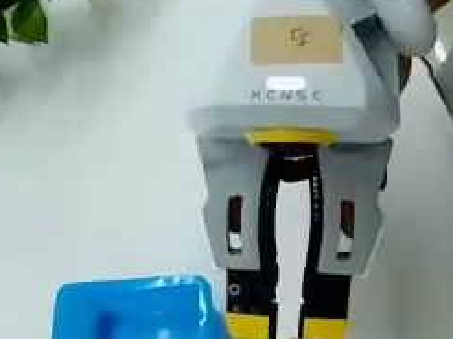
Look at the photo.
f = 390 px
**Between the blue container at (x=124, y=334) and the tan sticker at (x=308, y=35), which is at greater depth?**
blue container

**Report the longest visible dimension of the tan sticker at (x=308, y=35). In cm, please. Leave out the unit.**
2.5

